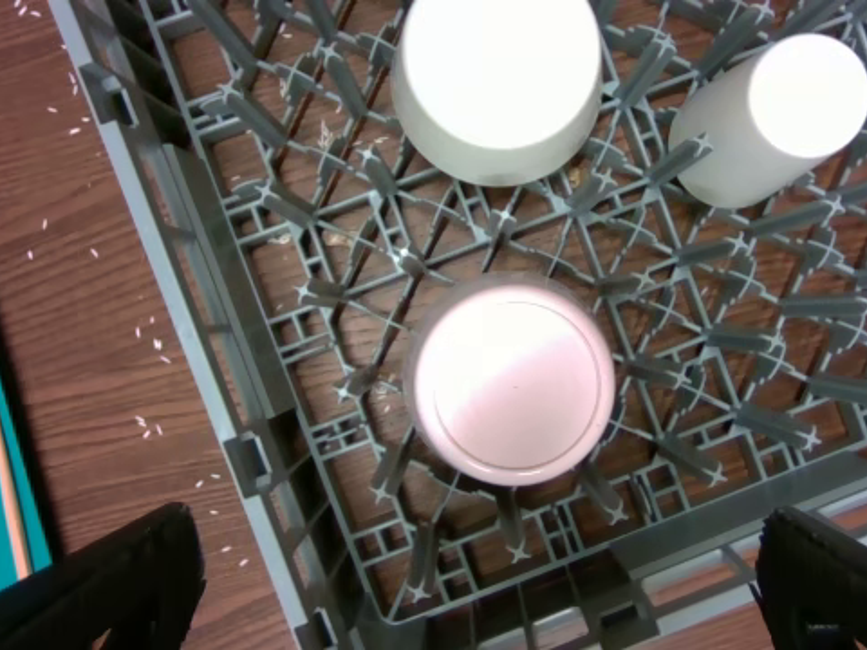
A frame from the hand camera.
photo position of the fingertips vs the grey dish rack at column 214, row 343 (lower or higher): lower
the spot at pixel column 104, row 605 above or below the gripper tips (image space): below
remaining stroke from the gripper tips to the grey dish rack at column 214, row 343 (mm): 197
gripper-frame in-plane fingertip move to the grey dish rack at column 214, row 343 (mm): left: 137, down: 64
